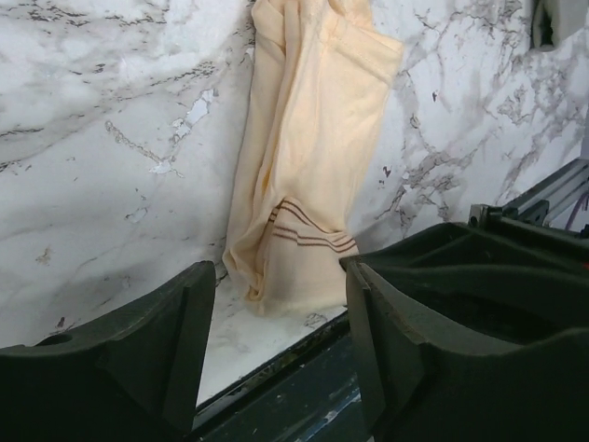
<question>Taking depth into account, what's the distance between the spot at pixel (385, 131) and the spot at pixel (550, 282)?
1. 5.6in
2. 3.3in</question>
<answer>1. 5.6in</answer>
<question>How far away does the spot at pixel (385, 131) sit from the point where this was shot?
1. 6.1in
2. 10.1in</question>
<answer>2. 10.1in</answer>
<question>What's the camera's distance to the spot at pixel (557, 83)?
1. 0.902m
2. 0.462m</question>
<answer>2. 0.462m</answer>
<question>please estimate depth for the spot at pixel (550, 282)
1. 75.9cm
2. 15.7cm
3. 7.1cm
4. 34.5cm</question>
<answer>2. 15.7cm</answer>
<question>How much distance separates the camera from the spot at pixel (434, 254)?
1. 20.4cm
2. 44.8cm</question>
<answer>1. 20.4cm</answer>
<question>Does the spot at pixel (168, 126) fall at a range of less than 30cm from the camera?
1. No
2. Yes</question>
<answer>2. Yes</answer>
